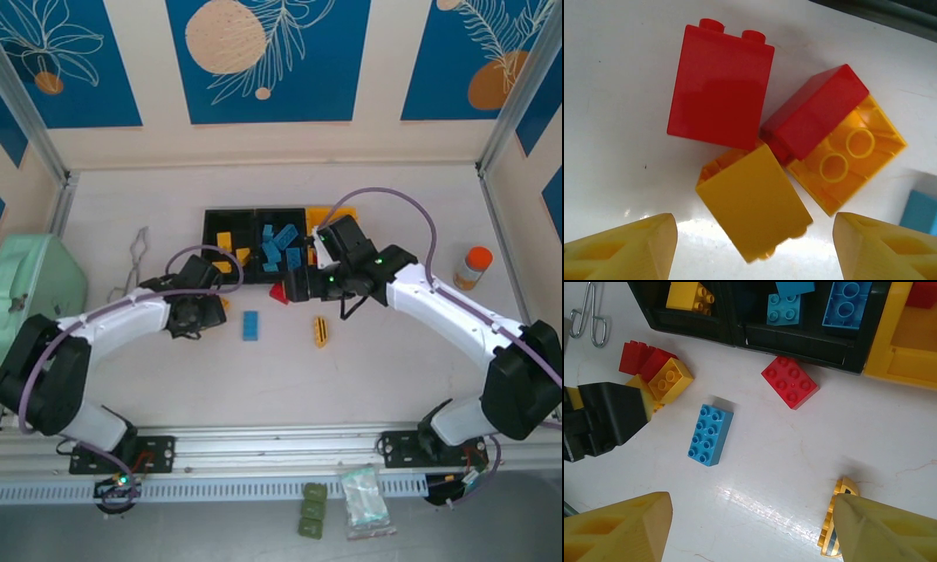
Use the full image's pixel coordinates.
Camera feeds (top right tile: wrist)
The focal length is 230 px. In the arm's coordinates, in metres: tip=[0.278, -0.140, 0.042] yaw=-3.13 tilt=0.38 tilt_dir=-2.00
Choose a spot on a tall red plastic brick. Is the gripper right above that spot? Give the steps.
Tall red plastic brick: pixel (719, 87)
Where the gripper would land: (754, 225)
Offset right in the image ≈ -0.012 m
Offset up in the image ≈ 0.055 m
Image right, in the arm's axes = (cos(yaw), sin(yaw)) = (cos(-3.13), sin(-3.13)) = (-1.000, -0.012)
Image up, in the arm's axes = (-sin(yaw), cos(yaw)) = (0.012, -1.000)
Move = offset right * image right + offset up * image up = -0.012 * (-1.000, -0.012) + 0.055 * (0.012, -1.000) = (0.013, -0.055) m
New position = tip + move = (0.278, -0.140) + (0.013, -0.055) = (0.291, -0.195) m
Distance to move = sqrt(0.013^2 + (-0.055)^2) = 0.057 m
Lined up (within 0.02 m)? 0.057 >= 0.02, so no
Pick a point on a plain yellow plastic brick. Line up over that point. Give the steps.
Plain yellow plastic brick: pixel (753, 200)
Where the gripper would land: (754, 225)
Offset right in the image ≈ -0.001 m
Offset up in the image ≈ 0.013 m
Image right, in the arm's axes = (cos(yaw), sin(yaw)) = (cos(-3.13), sin(-3.13)) = (-1.000, -0.012)
Image up, in the arm's axes = (-sin(yaw), cos(yaw)) = (0.012, -1.000)
Move = offset right * image right + offset up * image up = -0.001 * (-1.000, -0.012) + 0.013 * (0.012, -1.000) = (0.001, -0.013) m
New position = tip + move = (0.278, -0.140) + (0.001, -0.013) = (0.279, -0.153) m
Distance to move = sqrt(0.001^2 + (-0.013)^2) = 0.013 m
Already lined up (within 0.02 m)? 0.013 < 0.02, so yes
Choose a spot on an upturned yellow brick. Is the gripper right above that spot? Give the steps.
Upturned yellow brick: pixel (849, 154)
Where the gripper would land: (754, 225)
Offset right in the image ≈ 0.044 m
Offset up in the image ≈ 0.026 m
Image right, in the arm's axes = (cos(yaw), sin(yaw)) = (cos(-3.13), sin(-3.13)) = (-1.000, -0.012)
Image up, in the arm's axes = (-sin(yaw), cos(yaw)) = (0.012, -1.000)
Move = offset right * image right + offset up * image up = 0.044 * (-1.000, -0.012) + 0.026 * (0.012, -1.000) = (-0.044, -0.027) m
New position = tip + move = (0.278, -0.140) + (-0.044, -0.027) = (0.234, -0.167) m
Distance to move = sqrt((-0.044)^2 + (-0.027)^2) = 0.052 m
Lined up (within 0.02 m)? 0.052 >= 0.02, so no
